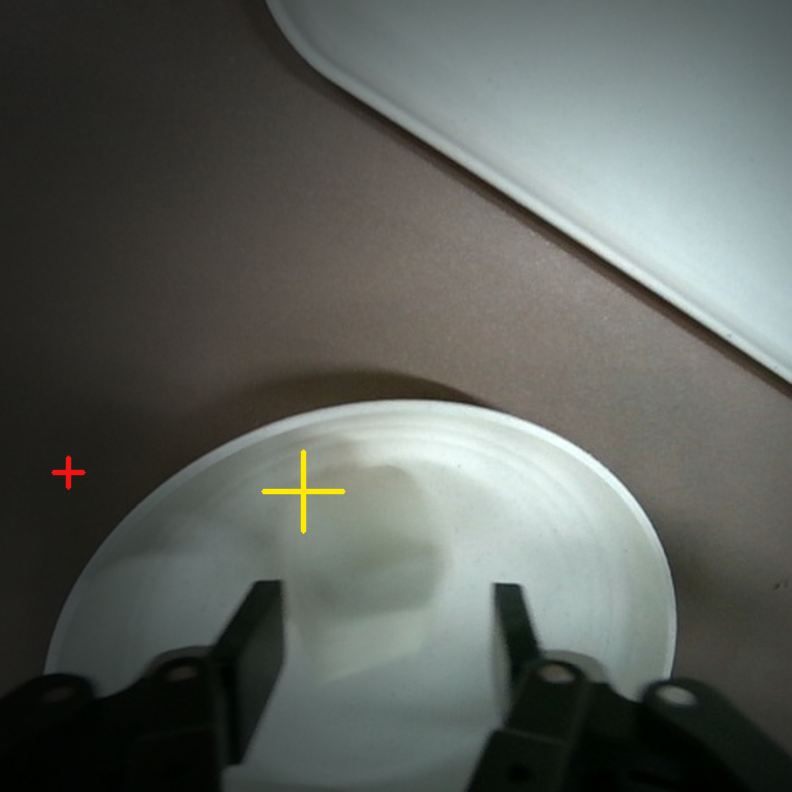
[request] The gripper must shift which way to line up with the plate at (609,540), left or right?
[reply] right
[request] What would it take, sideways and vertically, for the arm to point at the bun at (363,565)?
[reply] 0.3 in left / 0.3 in up
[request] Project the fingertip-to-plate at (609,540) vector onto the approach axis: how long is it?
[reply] around 2.0 in
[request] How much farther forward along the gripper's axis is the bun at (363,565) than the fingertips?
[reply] around 1.3 in
